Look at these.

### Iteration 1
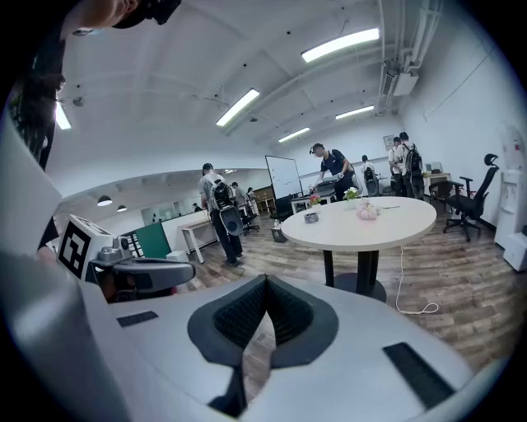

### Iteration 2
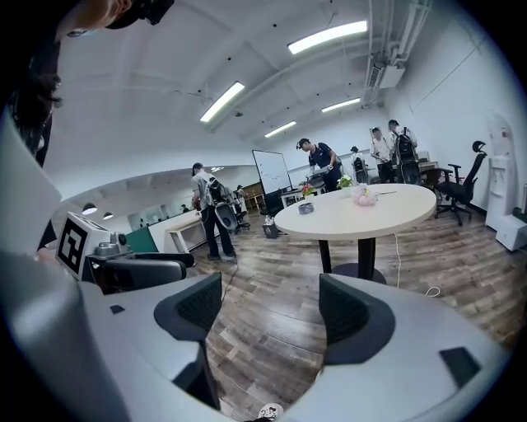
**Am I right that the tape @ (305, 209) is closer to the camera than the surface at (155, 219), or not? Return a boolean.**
True

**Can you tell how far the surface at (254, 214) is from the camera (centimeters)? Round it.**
543 cm

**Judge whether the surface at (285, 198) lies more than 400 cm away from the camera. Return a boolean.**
False

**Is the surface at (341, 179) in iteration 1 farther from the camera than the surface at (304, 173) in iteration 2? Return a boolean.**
False

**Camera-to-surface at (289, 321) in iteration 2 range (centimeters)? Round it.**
77 cm

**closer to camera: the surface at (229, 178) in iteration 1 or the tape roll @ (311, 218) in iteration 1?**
The tape roll @ (311, 218) in iteration 1

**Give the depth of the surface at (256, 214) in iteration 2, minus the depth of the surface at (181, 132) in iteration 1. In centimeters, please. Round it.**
241 cm

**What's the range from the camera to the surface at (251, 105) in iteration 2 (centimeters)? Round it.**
306 cm

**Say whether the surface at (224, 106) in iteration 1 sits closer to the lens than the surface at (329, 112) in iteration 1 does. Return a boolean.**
True

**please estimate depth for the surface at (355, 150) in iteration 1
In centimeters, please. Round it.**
389 cm

